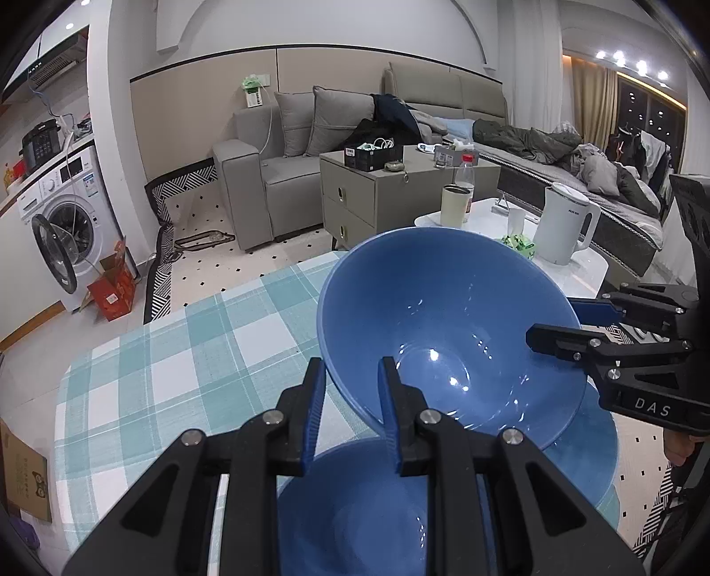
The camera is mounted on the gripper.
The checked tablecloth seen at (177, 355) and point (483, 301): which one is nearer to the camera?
Point (483, 301).
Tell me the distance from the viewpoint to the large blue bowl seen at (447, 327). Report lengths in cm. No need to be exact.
About 21 cm.
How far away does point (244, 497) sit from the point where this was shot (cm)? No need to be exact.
About 4 cm.
